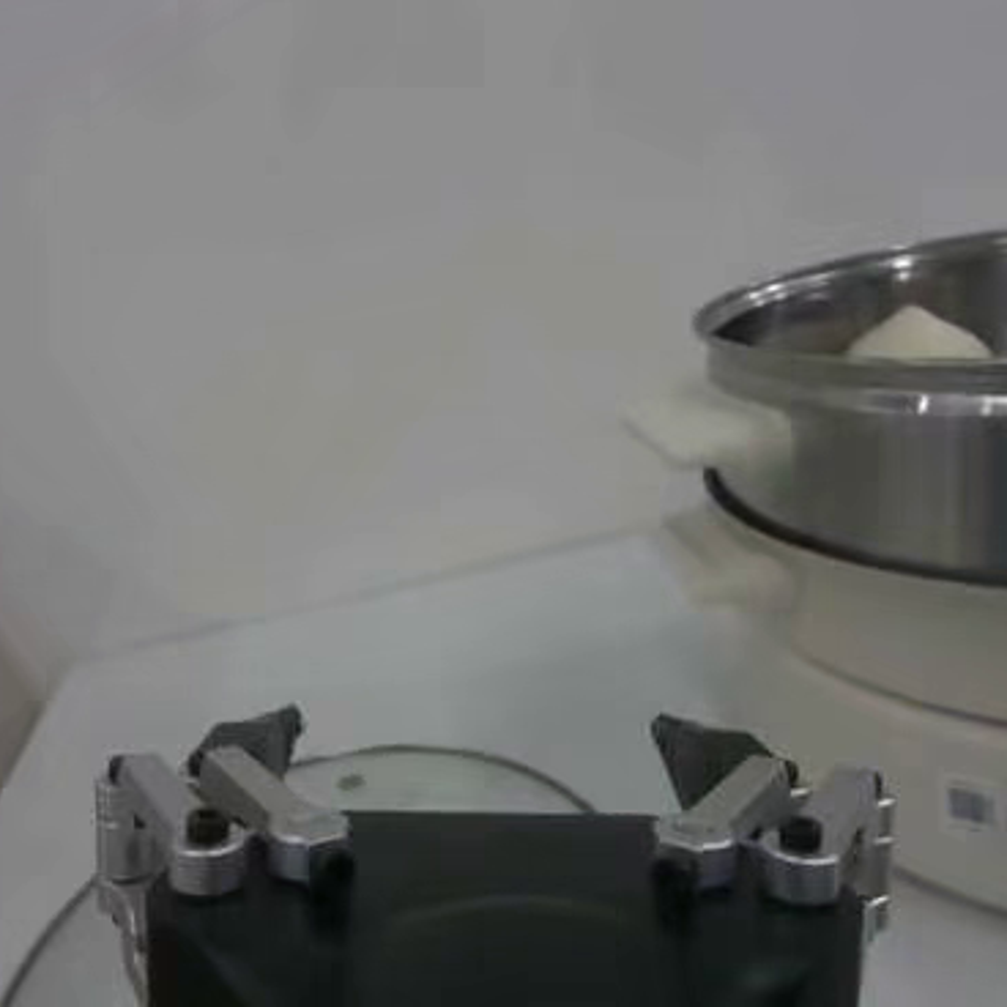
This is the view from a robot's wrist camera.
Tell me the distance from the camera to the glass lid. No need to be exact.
42 cm.

